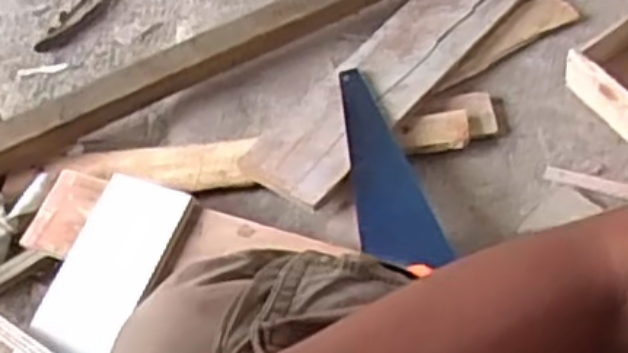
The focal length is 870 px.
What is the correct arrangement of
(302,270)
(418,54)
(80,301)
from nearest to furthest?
(302,270)
(80,301)
(418,54)

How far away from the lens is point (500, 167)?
1.020m

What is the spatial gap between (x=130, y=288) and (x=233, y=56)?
12.91 inches

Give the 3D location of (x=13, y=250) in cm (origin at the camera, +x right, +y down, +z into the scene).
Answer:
(-33.9, 8.3, 104.2)

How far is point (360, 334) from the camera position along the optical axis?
351 mm

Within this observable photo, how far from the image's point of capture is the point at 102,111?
3.650 ft

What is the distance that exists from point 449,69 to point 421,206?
193 mm

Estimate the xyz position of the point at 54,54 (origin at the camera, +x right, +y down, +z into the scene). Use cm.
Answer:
(-35.7, -17.0, 125.1)

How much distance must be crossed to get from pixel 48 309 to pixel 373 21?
537mm

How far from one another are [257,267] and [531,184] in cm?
60.9

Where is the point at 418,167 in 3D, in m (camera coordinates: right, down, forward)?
(0.123, -0.011, 1.022)

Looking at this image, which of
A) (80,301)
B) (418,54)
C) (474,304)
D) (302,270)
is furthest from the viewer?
(418,54)

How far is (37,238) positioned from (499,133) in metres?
0.551

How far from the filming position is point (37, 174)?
43.75 inches

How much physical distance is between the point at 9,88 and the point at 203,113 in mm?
287

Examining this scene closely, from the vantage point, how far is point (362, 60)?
1.101 metres

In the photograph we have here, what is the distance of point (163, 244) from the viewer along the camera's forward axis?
0.986 meters

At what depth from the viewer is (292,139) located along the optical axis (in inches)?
40.59

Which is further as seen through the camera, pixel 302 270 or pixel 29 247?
pixel 29 247

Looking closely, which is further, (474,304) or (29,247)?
(29,247)

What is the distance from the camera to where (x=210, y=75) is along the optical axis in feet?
3.695

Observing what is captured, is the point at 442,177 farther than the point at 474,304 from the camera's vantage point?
Yes

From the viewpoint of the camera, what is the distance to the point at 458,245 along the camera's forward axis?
3.203 ft
